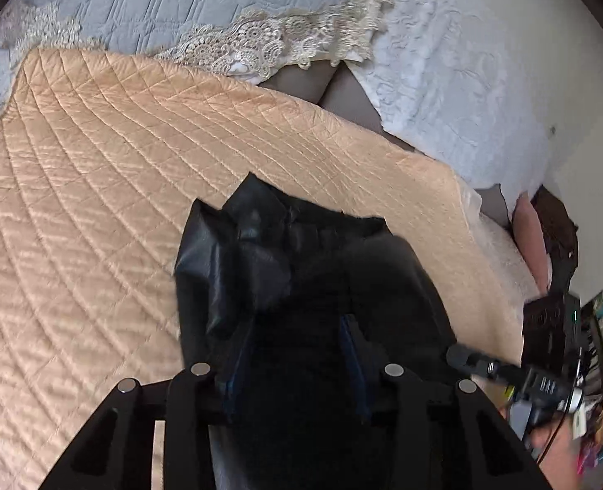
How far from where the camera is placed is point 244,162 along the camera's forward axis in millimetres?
261

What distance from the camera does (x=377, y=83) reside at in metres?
0.396

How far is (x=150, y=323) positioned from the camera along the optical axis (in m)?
0.122

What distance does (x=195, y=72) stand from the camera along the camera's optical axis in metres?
0.264

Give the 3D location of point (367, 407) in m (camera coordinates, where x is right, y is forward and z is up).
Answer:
(0.020, 0.064, -0.049)

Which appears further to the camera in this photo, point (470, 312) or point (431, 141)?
point (431, 141)

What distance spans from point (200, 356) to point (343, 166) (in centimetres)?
35.3

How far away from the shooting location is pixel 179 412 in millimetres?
53

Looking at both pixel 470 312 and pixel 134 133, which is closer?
pixel 134 133

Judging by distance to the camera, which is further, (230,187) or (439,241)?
(439,241)

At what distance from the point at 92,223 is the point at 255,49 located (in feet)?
0.993

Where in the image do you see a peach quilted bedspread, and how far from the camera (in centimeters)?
(91,177), 15.8 centimeters

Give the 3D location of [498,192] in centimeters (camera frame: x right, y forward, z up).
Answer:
(75.6, 75.3, 20.9)

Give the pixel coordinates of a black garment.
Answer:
(307, 260)

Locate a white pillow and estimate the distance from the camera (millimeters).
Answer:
[464, 74], 410 millimeters

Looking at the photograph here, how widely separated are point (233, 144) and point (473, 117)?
609 mm

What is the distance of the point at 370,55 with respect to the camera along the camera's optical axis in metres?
0.351

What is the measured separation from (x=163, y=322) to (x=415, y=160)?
1.786ft

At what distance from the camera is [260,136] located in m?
0.312

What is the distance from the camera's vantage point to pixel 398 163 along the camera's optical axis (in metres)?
0.491
